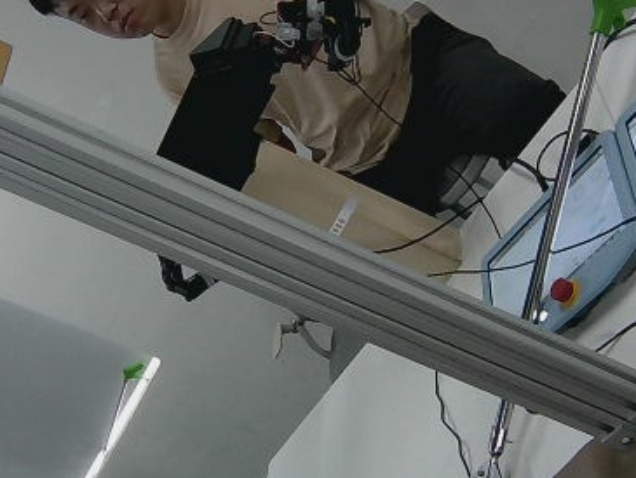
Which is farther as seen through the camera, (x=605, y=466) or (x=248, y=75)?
(x=248, y=75)

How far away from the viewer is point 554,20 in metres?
2.434

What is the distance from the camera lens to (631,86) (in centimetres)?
110.2

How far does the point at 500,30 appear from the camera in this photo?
2466 mm

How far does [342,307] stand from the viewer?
0.602 m

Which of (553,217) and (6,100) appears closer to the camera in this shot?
(6,100)

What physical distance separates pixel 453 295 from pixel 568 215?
1.681 feet

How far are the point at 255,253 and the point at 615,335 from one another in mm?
530

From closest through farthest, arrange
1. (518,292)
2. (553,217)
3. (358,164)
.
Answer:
(553,217) < (518,292) < (358,164)

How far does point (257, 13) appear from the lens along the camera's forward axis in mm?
1573

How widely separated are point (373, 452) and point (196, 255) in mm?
917

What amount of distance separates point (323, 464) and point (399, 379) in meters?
0.302

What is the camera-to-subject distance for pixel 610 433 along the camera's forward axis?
66.7cm

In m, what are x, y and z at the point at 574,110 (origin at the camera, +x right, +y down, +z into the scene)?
(0.336, -0.168, 1.054)

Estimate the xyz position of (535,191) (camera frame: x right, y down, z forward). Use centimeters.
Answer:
(33.4, -7.4, 123.4)

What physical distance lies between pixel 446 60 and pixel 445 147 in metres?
0.180

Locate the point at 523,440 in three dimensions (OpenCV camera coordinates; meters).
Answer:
(0.257, 0.251, 1.013)

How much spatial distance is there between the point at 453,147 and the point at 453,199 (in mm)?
146

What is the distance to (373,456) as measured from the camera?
1397mm

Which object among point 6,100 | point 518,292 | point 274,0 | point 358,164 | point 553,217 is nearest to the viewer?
point 6,100

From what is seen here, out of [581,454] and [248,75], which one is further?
[248,75]

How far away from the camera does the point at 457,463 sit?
1138mm

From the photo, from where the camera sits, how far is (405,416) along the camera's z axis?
1.351 m
